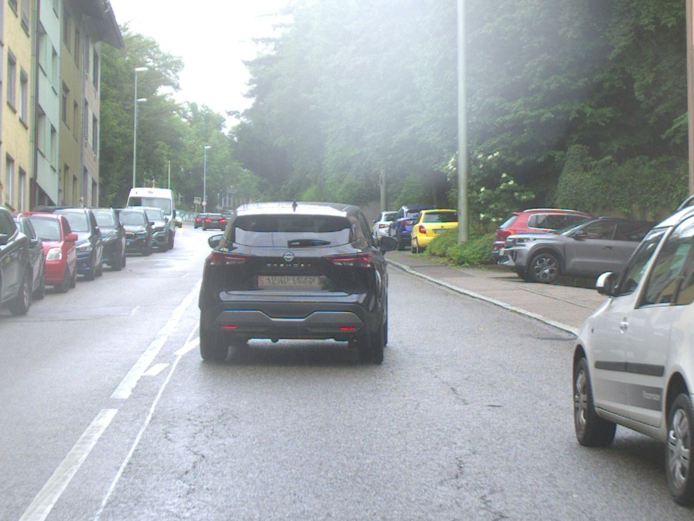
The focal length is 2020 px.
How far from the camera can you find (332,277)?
19.0m

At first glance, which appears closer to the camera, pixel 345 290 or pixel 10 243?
pixel 345 290

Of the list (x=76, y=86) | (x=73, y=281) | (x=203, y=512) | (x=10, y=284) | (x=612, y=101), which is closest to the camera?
(x=203, y=512)

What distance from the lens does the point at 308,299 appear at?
19029mm

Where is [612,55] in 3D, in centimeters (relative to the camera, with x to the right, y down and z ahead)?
(744, -569, 5687)

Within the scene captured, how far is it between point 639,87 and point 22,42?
17.3 metres

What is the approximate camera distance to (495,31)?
57.4 metres

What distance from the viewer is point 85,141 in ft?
237

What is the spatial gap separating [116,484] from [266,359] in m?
9.31

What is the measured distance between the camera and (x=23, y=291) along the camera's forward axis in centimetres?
2824

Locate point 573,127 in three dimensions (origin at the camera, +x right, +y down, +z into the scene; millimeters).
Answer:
(6289, -3682, 56536)

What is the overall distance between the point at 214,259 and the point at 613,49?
40154 mm

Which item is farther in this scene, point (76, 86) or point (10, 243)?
point (76, 86)

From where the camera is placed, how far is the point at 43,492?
10.9 m

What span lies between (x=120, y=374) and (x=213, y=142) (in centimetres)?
232

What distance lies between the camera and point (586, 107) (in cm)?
5604

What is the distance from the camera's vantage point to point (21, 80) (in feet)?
176

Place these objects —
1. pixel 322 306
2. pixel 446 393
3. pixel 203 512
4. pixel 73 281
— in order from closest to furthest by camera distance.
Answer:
pixel 203 512
pixel 446 393
pixel 322 306
pixel 73 281

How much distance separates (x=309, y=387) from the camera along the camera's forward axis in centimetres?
1836

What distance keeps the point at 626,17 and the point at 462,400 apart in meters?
42.1

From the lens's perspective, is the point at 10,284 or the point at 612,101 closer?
the point at 10,284

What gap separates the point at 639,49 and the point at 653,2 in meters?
1.35

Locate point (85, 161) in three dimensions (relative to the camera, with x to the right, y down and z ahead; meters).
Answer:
(-9.34, -3.50, 72.04)
